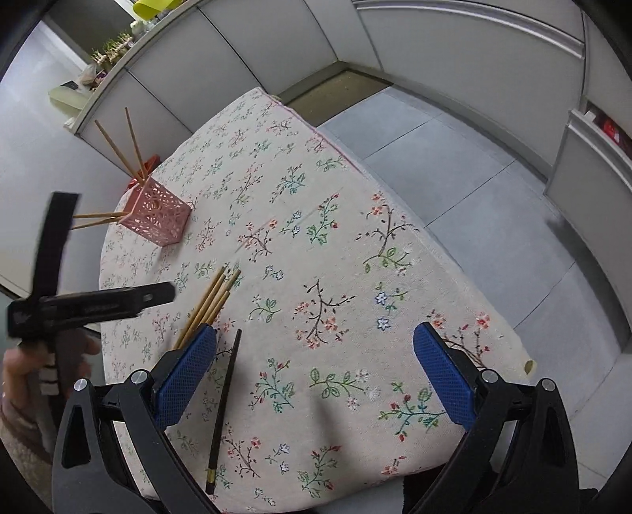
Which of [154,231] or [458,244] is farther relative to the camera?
[458,244]

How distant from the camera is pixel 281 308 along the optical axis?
0.689 ft

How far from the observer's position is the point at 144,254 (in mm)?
408

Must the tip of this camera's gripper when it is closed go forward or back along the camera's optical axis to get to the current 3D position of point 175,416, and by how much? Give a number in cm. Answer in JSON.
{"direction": "back", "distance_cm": 6.5}

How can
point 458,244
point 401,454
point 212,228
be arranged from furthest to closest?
point 458,244 → point 212,228 → point 401,454

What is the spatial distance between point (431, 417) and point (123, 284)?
58.7 cm

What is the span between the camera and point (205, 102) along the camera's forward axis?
0.884 meters

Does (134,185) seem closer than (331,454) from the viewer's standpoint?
No

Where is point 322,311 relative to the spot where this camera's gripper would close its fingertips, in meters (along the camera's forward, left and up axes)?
(0.061, -0.003, -0.005)

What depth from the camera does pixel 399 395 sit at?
0.136m

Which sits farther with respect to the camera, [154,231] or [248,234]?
[154,231]

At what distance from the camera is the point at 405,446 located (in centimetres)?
11.6

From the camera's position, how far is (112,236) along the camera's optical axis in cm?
52.7

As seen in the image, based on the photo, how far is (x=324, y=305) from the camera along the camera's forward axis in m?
0.192

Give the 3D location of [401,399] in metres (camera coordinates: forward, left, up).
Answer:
(0.134, -0.056, -0.092)

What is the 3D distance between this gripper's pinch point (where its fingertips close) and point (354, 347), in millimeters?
53

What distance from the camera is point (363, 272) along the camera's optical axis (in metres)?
0.188

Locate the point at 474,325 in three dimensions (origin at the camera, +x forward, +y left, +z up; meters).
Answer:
(0.131, -0.103, -0.044)

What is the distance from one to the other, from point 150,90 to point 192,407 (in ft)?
3.951

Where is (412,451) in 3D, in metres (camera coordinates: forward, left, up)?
(0.112, -0.062, -0.125)

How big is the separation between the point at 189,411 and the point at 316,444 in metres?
0.162

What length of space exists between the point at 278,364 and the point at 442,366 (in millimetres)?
142

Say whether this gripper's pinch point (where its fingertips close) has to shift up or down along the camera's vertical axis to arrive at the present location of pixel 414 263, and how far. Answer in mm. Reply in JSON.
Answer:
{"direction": "up", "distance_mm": 33}

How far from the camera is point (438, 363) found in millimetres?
84

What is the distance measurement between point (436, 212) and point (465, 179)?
135 mm

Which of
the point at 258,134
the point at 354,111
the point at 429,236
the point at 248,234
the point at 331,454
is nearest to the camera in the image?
the point at 331,454

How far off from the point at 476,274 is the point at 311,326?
41.1 centimetres
